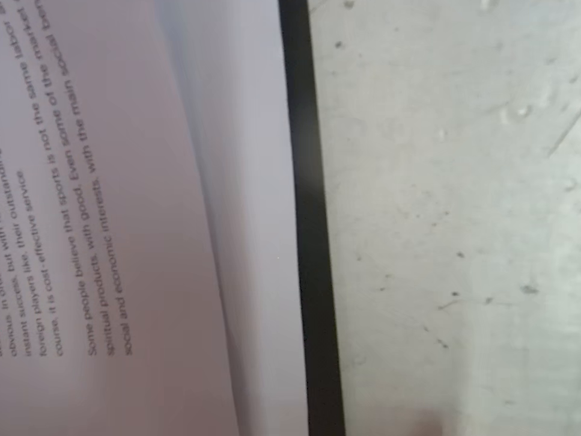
Estimate depth: the point at (x=294, y=263). Measure in cm. 10.4 centimetres
The point at (x=175, y=421) or the point at (x=309, y=105): which one is farther away from the camera? The point at (x=175, y=421)
Guess how far the point at (x=3, y=164) is from the lens. Measure in cm. 11.6 centimetres
how far is the point at (x=3, y=164) from the point at (x=294, y=263) in real life
Measure in cm. 9.2 centimetres
